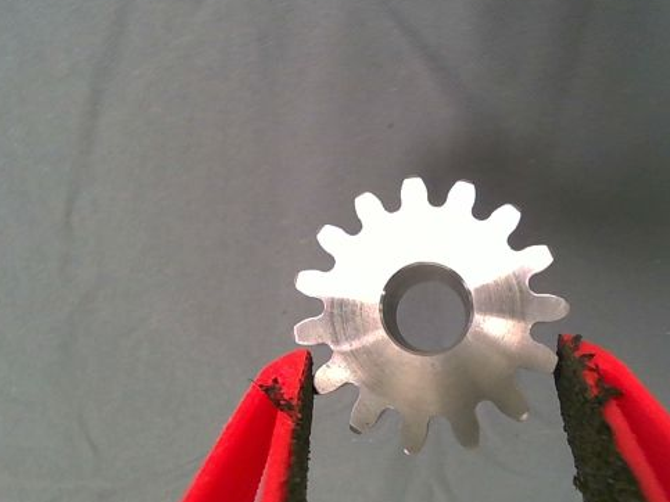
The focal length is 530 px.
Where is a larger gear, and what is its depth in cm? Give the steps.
Pixel: (402, 247)
Edges: (333, 268), (548, 372)
Size in pixels = √((548 − 333)² + (372 − 268)²) = 239 px
Actual size ≈ 4.0 cm
Distance = focal length × actual size / size in pixels = 530 × 4.0 / 239 = 8.9 cm
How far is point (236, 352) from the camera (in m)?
0.209
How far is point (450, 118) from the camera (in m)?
0.170
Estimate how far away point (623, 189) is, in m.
0.182
